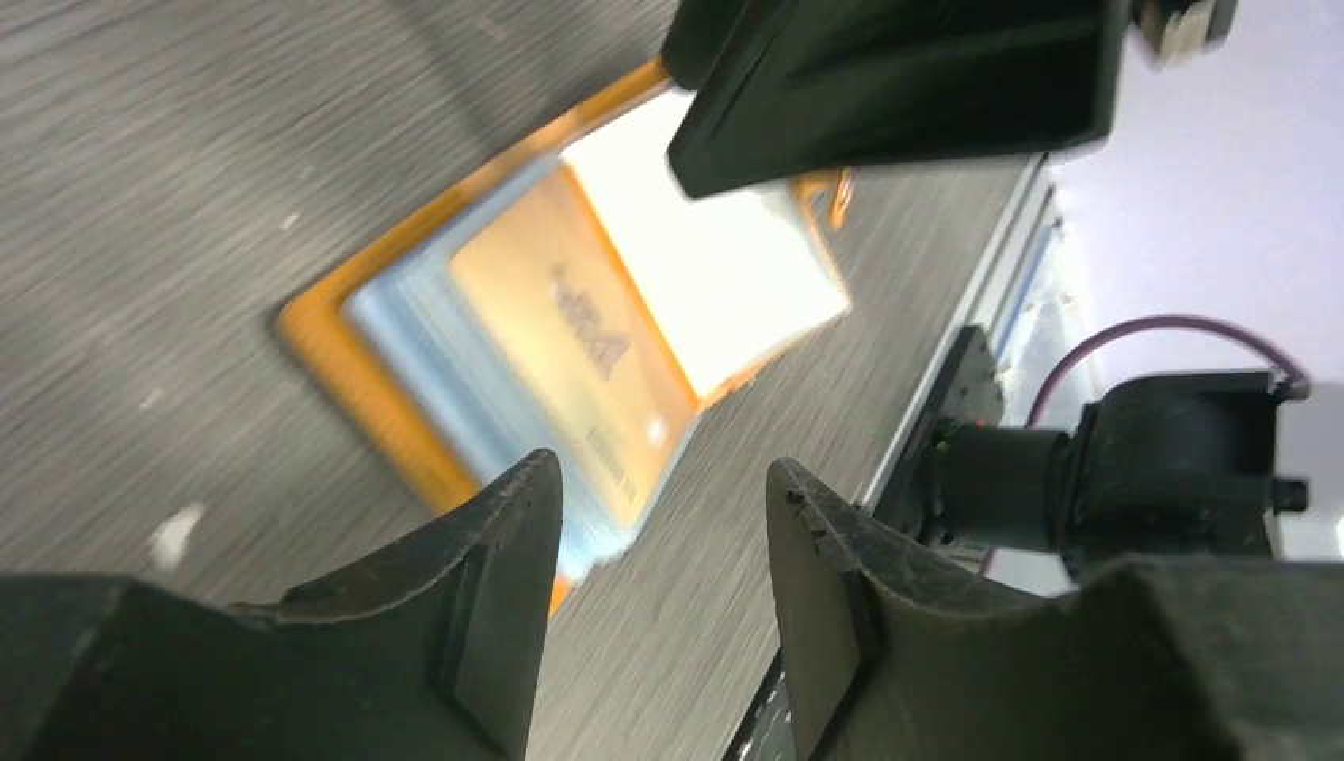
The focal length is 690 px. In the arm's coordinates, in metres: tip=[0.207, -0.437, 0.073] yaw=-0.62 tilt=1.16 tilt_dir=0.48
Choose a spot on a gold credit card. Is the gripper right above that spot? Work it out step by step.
Gold credit card: at (539, 273)
Going straight down, the gripper lands at: (516, 461)
Error right in the picture: about -0.009 m (measured parallel to the ground, though from here the point appears right of the landing spot)
Error up in the picture: about 0.047 m
Picture right, in the arm's axes = (cos(yaw), sin(yaw)) = (cos(-0.62), sin(-0.62)) = (0.814, -0.581)
Picture up, in the arm's axes = (-sin(yaw), cos(yaw)) = (0.581, 0.814)
Move = error right * picture right + error up * picture up = -0.009 * (0.814, -0.581) + 0.047 * (0.581, 0.814) = (0.020, 0.043) m
Target = tip + move = (0.207, -0.437) + (0.020, 0.043) = (0.227, -0.394) m
Distance to move = sqrt(0.020^2 + 0.043^2) = 0.047 m
Lined up (within 0.02 m)? 0.047 >= 0.02, so no
